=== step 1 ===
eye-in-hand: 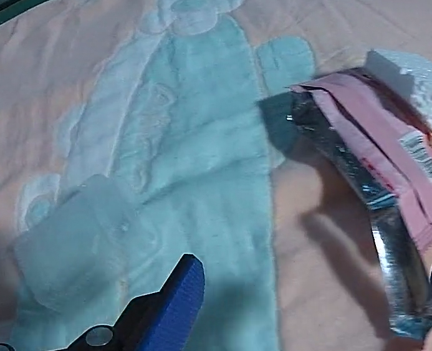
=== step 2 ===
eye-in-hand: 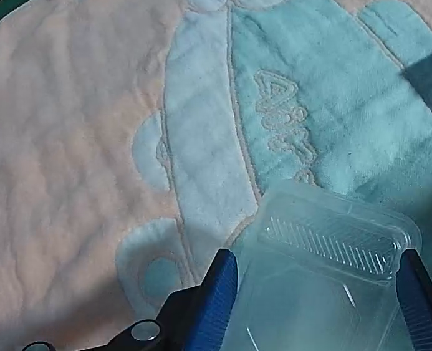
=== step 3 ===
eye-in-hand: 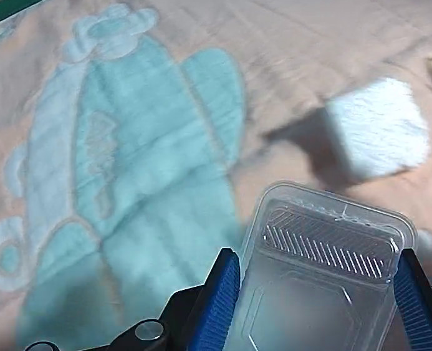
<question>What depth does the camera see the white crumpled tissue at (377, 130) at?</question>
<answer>0.226 metres</answer>
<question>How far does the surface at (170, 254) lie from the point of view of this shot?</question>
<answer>0.228 metres</answer>
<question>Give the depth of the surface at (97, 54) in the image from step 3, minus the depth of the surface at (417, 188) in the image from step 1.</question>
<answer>0.158 metres</answer>
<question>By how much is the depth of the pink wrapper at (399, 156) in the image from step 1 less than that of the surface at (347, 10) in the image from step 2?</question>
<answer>0.049 metres</answer>
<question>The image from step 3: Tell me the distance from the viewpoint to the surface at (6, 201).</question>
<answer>0.261 metres</answer>
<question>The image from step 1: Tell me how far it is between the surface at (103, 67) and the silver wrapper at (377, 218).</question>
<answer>0.263 metres</answer>
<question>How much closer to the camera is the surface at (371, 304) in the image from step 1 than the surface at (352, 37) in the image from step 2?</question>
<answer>0.050 metres</answer>
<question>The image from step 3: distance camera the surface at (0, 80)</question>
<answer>0.331 metres</answer>
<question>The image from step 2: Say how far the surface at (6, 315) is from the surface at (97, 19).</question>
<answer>0.221 metres</answer>
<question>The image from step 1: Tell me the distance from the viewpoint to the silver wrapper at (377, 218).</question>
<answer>0.164 metres</answer>
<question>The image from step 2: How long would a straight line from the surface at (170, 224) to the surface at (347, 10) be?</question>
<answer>0.182 metres</answer>
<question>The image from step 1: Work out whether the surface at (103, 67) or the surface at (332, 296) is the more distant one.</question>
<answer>the surface at (103, 67)</answer>
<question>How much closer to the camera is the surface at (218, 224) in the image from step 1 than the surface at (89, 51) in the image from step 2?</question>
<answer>0.049 metres</answer>
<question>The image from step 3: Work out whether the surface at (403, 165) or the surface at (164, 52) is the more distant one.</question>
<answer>the surface at (164, 52)</answer>
